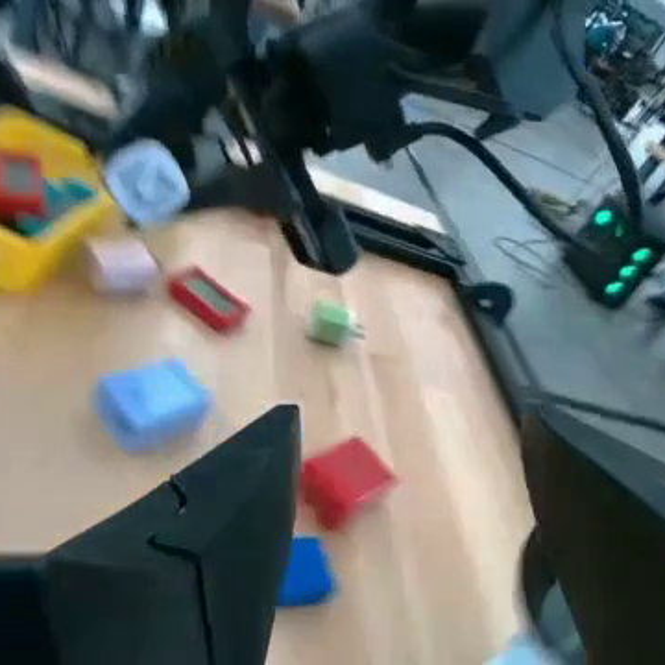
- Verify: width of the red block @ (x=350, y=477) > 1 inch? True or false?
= true
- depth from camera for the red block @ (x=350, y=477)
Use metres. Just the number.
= 0.40
